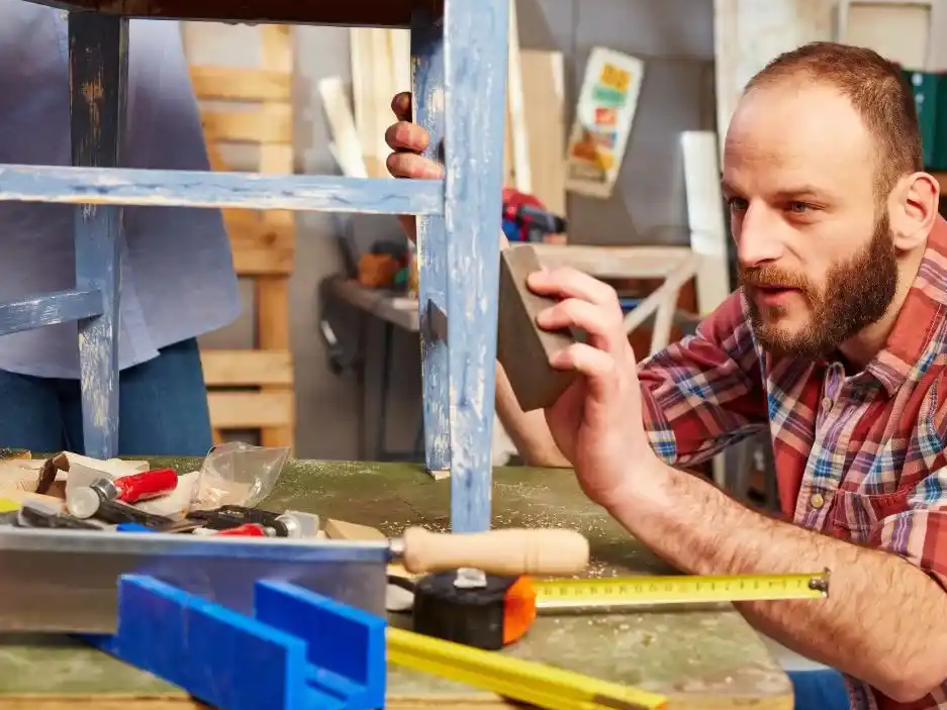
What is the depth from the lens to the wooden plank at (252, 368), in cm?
307.6
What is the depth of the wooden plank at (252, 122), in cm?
320.9
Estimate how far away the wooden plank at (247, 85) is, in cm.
316.8
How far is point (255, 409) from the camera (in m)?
3.03
